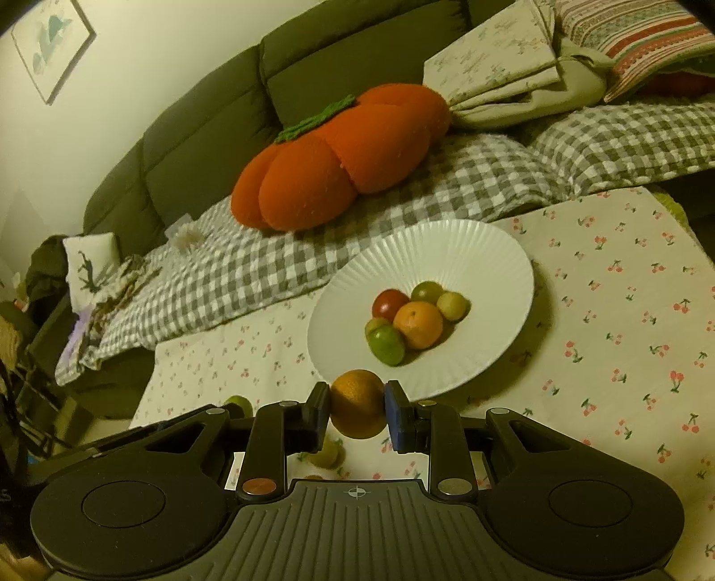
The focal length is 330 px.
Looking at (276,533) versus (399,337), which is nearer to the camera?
(276,533)

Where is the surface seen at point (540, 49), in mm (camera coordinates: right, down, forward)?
(269, -383, 323)

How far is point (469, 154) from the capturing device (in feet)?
1.33

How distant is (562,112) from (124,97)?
1.47m

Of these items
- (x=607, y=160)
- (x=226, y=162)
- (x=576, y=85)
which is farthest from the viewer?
(x=226, y=162)

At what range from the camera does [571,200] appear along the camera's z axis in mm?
290

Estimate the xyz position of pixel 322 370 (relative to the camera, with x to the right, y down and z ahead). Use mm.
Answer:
(-31, 51, 277)

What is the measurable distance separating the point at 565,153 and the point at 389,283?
0.30 m

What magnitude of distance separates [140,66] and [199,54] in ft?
0.91

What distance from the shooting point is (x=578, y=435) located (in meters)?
0.17

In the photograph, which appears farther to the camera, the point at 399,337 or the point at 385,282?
the point at 385,282

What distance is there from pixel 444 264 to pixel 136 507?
32.5 centimetres

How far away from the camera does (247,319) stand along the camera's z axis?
47.4 cm

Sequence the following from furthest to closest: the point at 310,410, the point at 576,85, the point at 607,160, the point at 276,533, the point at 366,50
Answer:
the point at 366,50
the point at 576,85
the point at 607,160
the point at 310,410
the point at 276,533

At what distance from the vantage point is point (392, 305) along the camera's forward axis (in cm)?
30.5

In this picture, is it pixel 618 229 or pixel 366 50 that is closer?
pixel 618 229

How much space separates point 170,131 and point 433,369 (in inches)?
45.89

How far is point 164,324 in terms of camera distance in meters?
0.55

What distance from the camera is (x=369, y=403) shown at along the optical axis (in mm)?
128

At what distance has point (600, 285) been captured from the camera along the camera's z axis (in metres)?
0.24

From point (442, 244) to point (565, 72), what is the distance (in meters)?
0.35

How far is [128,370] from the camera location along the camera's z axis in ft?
2.31

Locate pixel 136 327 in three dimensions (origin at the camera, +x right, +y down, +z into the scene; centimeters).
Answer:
(-48.4, 3.9, 60.9)
